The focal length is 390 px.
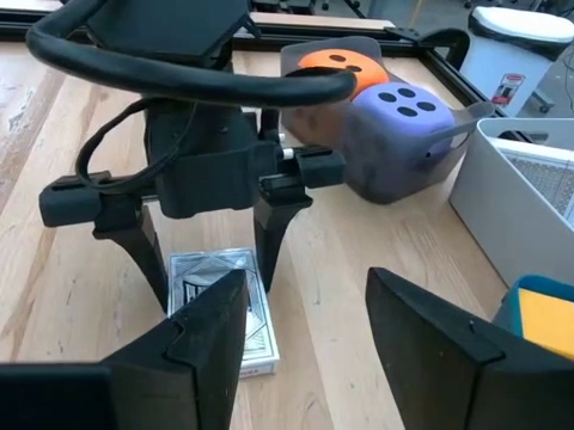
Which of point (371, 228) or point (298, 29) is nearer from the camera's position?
point (371, 228)

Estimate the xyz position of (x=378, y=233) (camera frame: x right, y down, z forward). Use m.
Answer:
(0.081, 0.017, 0.349)

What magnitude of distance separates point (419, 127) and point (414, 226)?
9.1 cm

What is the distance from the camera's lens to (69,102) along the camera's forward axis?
17.15 inches

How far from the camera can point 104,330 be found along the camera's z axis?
0.248 meters

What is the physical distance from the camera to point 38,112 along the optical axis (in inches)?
16.22

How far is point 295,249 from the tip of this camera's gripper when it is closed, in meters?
0.214

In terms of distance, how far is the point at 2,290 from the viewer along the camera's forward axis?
25.7 centimetres

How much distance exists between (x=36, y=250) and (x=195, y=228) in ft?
0.400

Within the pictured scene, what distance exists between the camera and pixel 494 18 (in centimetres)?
183.3

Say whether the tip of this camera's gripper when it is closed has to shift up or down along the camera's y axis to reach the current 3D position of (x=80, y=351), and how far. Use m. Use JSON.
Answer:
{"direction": "down", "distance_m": 0.067}

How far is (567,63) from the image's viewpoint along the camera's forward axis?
3.250m

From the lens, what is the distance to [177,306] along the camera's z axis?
24.8cm

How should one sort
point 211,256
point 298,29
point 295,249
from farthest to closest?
point 298,29 → point 295,249 → point 211,256

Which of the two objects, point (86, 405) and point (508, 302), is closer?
point (86, 405)

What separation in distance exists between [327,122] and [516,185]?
17.4 centimetres

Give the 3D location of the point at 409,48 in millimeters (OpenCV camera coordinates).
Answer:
(204, -279, 656)

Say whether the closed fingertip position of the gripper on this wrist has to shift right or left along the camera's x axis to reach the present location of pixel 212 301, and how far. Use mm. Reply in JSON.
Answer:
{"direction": "left", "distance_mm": 21}

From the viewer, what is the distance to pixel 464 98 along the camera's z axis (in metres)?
0.557

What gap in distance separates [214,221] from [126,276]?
0.286ft

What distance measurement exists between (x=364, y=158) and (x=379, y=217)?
0.188 feet

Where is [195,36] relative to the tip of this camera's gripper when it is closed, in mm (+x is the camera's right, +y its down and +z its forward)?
(-40, -87, 36)

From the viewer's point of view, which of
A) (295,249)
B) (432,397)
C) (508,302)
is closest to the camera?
(432,397)

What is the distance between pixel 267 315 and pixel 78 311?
0.129 m

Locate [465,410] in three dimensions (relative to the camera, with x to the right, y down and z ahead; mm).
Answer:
(28, 31, 62)

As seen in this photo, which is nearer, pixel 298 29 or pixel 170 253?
pixel 170 253

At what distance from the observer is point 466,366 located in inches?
2.41
